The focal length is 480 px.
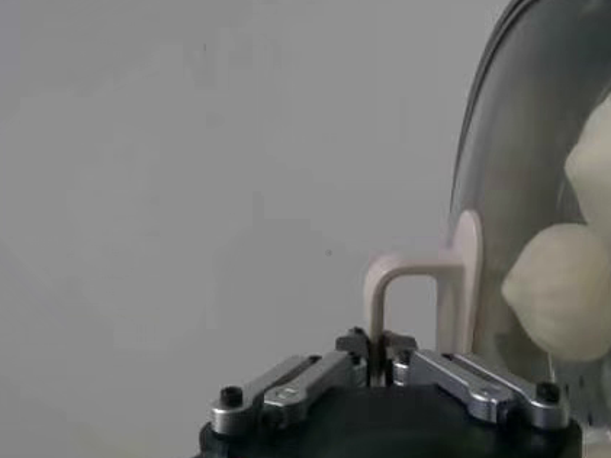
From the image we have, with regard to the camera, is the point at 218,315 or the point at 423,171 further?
the point at 218,315

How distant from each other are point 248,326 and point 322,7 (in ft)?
1.225

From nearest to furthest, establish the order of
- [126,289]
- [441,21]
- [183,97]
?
[441,21] < [183,97] < [126,289]

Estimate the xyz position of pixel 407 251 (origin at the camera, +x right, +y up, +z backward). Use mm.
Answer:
(120, -26, -550)

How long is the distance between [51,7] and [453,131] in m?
0.459

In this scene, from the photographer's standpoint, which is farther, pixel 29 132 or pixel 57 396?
pixel 57 396

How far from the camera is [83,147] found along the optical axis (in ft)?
1.842

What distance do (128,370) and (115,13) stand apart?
1.353ft

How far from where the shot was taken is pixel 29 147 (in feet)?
1.861

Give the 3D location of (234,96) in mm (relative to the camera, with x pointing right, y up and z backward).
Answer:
(-78, 147, -538)

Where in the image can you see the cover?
(579,161)

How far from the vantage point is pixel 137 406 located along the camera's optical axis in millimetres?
612

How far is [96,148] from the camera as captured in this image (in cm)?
56.0

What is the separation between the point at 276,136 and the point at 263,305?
0.650ft

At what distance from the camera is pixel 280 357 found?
58.7 centimetres

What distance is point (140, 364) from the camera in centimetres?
60.0

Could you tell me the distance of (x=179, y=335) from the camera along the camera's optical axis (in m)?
0.590

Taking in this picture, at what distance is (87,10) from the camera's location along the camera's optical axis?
0.536 m
